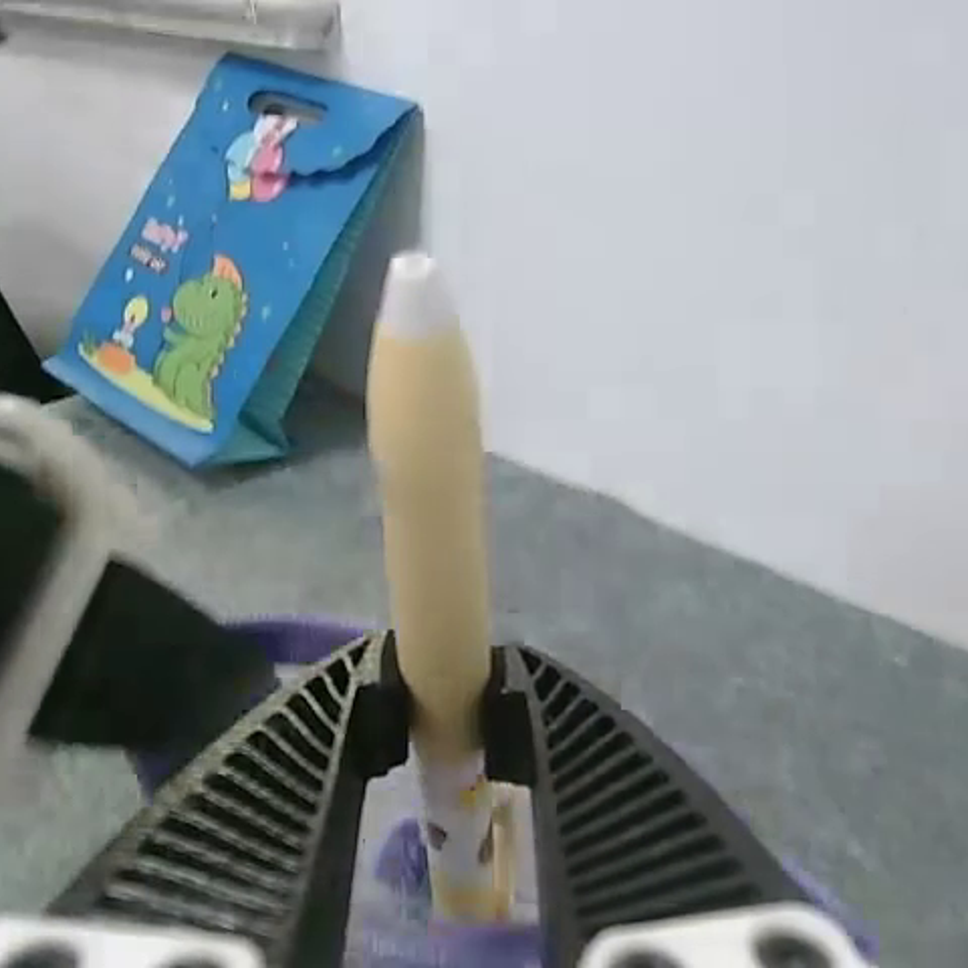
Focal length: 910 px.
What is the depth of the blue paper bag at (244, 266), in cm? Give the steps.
Physical span ≈ 26.5 cm
Edge pixels: (148, 440), (347, 83)
Apparent span = sqrt((347 - 148)^2 + (440 - 83)^2) = 409 px
Depth = focal length * physical span / apparent span = 910 * 26.5 / 409 = 59.0 cm
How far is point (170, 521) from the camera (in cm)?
53.4
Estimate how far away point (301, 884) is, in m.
0.080
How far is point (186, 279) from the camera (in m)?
0.616
